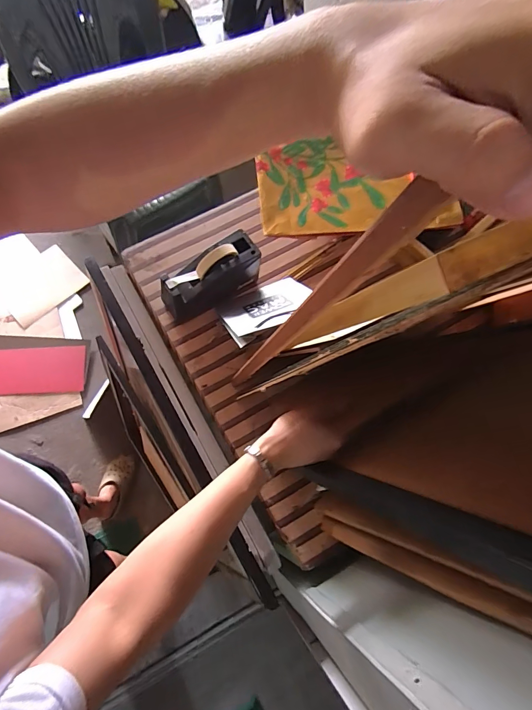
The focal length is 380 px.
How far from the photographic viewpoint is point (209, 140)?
0.209m

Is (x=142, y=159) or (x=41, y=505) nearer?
(x=142, y=159)

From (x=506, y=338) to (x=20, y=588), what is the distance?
0.697 m

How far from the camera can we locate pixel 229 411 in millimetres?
731

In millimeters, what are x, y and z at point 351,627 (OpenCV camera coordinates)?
(97, 318, 417)

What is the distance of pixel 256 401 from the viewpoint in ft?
2.414

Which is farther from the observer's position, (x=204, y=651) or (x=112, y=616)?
(x=204, y=651)

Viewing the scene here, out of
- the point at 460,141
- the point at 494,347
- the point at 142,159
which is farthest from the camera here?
the point at 494,347

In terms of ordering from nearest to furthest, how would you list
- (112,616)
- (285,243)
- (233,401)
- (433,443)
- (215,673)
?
1. (112,616)
2. (433,443)
3. (233,401)
4. (285,243)
5. (215,673)

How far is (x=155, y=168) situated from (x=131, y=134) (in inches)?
0.78

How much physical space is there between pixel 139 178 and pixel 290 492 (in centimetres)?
58.3

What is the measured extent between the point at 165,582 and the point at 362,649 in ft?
0.687

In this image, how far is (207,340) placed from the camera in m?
0.789

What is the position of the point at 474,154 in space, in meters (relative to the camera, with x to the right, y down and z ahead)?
(0.060, -0.058, 0.131)

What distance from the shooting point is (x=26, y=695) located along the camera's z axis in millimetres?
213

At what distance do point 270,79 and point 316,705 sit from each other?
1567 millimetres

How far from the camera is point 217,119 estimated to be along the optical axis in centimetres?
20.3

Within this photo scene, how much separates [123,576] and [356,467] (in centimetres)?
27.8

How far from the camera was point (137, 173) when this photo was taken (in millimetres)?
231

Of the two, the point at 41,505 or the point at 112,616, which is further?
the point at 41,505

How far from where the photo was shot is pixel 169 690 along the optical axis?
1097 millimetres

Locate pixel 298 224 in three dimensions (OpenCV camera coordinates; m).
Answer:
(0.059, -0.262, 0.856)

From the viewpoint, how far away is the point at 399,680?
287 mm
